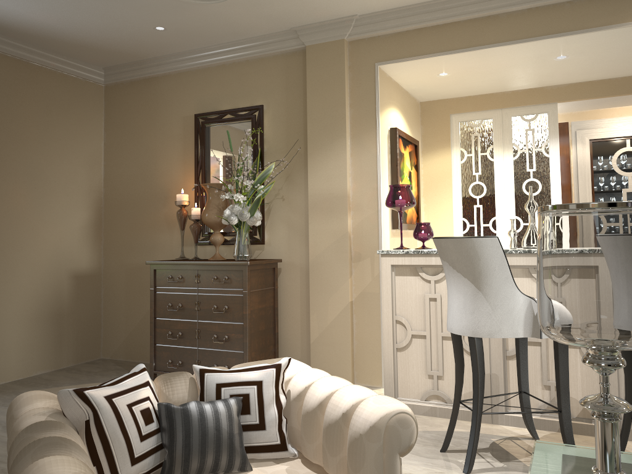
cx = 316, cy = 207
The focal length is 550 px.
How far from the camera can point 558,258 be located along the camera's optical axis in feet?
3.60

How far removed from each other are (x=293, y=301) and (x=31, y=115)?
2327 mm

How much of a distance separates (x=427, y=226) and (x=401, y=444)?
6.56 ft

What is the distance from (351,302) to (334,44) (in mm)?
1710

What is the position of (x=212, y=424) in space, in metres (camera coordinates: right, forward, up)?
(-0.25, 1.34, -0.53)

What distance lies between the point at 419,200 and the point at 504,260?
2010mm

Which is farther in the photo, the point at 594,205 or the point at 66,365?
the point at 66,365

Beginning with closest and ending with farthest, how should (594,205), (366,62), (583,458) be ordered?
(594,205)
(366,62)
(583,458)

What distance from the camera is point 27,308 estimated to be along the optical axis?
12.7ft

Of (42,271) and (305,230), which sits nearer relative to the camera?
(305,230)

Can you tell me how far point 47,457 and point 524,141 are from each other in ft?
12.9

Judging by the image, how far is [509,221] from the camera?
4.20 metres

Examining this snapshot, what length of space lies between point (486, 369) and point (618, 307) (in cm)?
186

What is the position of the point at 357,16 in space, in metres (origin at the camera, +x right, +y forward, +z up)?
(0.27, 3.56, 1.24)

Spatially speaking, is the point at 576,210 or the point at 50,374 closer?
the point at 576,210

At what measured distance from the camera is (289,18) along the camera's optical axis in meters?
3.59

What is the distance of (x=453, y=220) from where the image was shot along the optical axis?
4.38 metres

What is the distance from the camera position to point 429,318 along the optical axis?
115 inches

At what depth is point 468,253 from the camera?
221 cm

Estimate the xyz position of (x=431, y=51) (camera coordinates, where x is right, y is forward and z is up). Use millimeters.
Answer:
(723, 3414, 975)

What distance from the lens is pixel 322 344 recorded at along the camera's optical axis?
3569mm

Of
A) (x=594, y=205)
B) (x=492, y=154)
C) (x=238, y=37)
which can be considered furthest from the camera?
(x=492, y=154)

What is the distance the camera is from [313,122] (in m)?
3.68
